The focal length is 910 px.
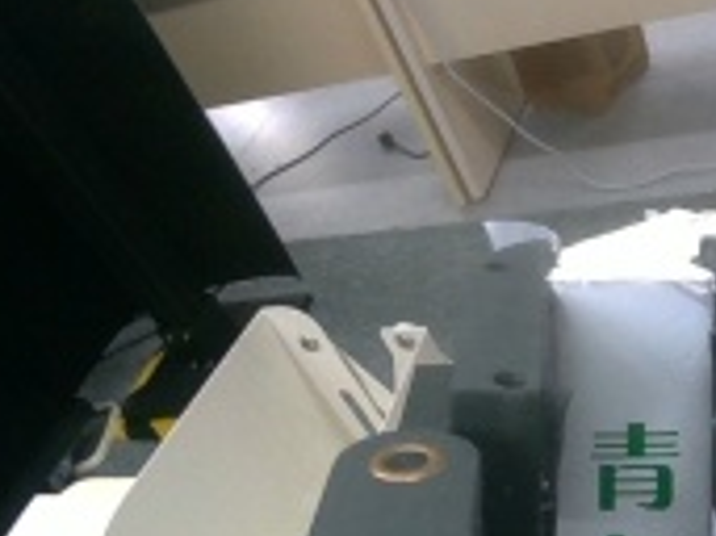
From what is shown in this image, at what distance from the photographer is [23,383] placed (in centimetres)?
168.1

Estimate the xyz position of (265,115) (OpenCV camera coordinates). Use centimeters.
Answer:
(-24.5, -43.3, 266.8)

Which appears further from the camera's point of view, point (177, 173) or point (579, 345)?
point (177, 173)

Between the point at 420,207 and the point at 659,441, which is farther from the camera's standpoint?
the point at 420,207

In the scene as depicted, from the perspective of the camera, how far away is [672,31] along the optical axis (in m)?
2.062

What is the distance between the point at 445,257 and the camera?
1789 mm

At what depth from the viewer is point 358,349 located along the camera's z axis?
1.701m

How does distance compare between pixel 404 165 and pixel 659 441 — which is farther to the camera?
pixel 404 165

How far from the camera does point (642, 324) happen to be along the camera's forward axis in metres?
0.091

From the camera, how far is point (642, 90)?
75.98 inches

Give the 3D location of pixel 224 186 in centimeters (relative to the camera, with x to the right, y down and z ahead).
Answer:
(-21.7, -14.0, 162.2)

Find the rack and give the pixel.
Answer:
(253,445)

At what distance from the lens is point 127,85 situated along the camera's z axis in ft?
4.958

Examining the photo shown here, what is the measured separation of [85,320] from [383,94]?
101.0cm

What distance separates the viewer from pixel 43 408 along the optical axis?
5.631 feet

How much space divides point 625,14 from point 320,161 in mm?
1008

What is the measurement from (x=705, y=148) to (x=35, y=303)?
4.106ft

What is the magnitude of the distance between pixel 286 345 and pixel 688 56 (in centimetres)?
180.0
